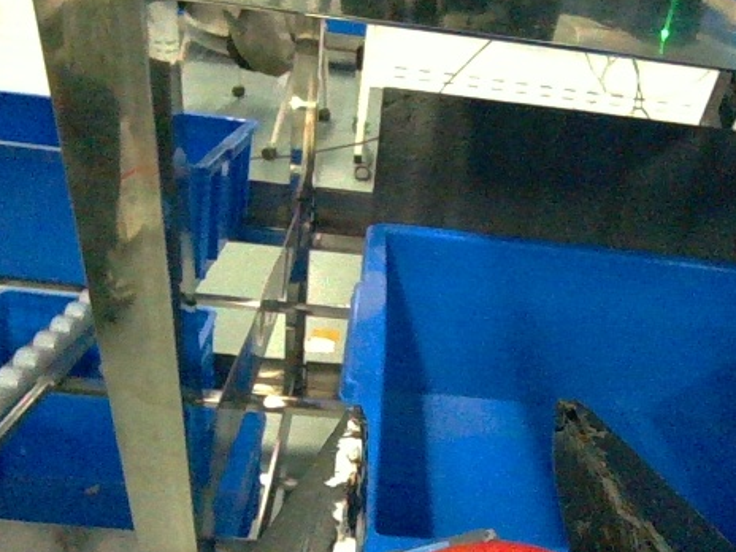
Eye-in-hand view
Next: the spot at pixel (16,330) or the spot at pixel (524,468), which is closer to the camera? the spot at pixel (524,468)
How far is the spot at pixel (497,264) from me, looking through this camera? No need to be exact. ~555 mm
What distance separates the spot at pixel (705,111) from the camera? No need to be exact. ~960 mm
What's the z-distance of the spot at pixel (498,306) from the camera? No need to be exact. ~573 mm
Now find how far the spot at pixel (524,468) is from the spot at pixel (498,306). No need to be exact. ~142 mm
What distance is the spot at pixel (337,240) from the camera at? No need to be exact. ~1089 mm
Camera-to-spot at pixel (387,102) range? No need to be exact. ~525 mm
